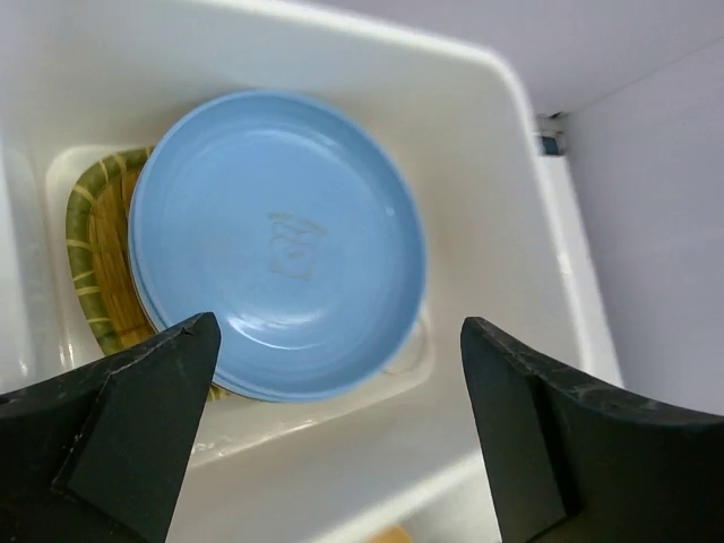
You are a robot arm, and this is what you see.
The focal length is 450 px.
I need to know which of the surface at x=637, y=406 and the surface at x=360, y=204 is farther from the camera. surface at x=360, y=204
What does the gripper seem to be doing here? Probably picking up or placing a plate
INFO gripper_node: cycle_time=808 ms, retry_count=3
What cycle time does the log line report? 808 ms
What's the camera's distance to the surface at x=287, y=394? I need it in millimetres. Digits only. 254
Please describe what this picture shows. Two dark gripper fingers reach toward a white plastic bin holding light blue plates stacked on a woven item with a green rim.
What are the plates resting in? They are in a white plastic bin.
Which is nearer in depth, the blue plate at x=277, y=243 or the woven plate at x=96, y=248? woven plate
